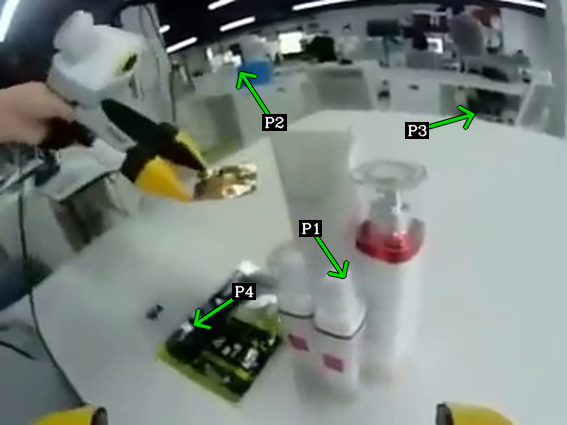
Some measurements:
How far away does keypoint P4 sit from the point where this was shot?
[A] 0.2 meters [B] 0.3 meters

[B]

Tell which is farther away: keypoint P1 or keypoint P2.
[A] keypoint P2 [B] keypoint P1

[A]

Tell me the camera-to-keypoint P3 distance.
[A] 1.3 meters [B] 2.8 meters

[B]

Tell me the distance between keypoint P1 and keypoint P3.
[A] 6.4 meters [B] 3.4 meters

[B]

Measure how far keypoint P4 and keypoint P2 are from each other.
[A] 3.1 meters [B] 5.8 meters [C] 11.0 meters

[A]

